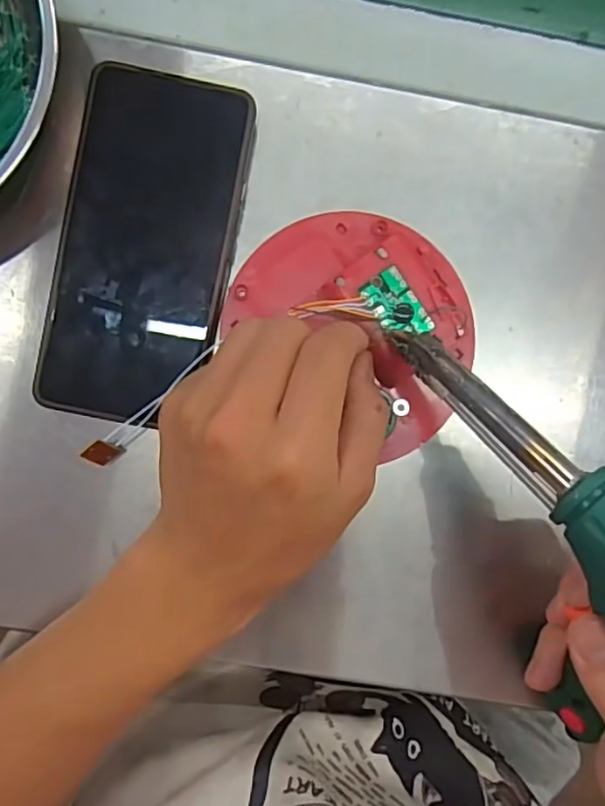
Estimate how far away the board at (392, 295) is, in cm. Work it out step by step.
Edges: (384, 269), (428, 333)
Real size across the view: about 3.6 cm
Apparent size = sqrt((428 - 384)^2 + (333 - 269)^2) = 78 px
Focal length: about 610 px
Distance = focal length * real size / apparent size = 610 * 3.6 / 78 = 28.2 cm
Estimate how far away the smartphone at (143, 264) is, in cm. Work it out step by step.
Edges: (178, 77), (113, 421)
Real size across the view: about 16.7 cm
Apparent size = sqrt((178 - 113)^2 + (421 - 77)^2) = 350 px
Distance = focal length * real size / apparent size = 610 * 16.7 / 350 = 29.1 cm
